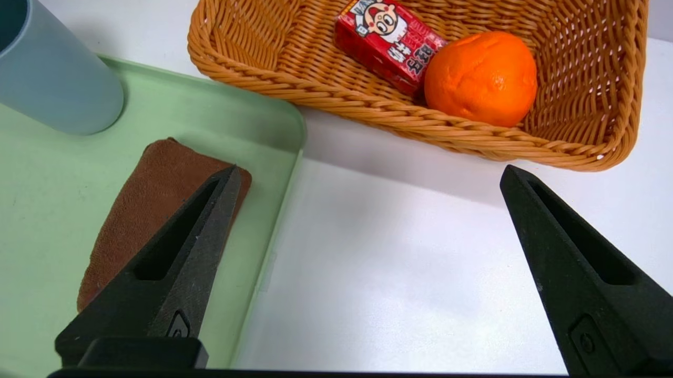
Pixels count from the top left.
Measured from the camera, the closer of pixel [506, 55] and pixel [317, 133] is pixel [506, 55].
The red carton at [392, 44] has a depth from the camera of 27.7 centimetres.
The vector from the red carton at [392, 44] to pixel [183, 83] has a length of 19.0 centimetres.
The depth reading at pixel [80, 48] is 24.8 centimetres.
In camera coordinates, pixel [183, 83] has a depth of 31.0 centimetres.
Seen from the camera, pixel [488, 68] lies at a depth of 22.2 centimetres.
